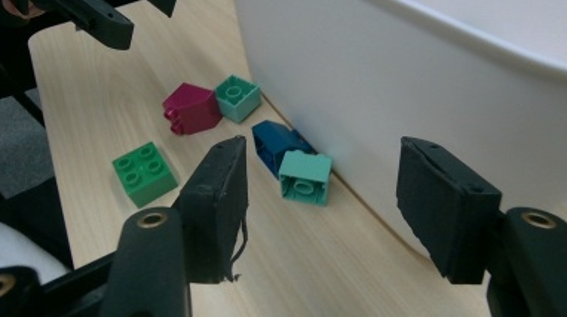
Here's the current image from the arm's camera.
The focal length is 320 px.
the magenta brick at <193, 114> measured width (inches)	1.6
the white bin at <448, 54> compared to the magenta brick at <193, 114>, nearer	white bin
Distance (the magenta brick at <193, 114>, the white bin at <448, 54>) (inches)	8.1
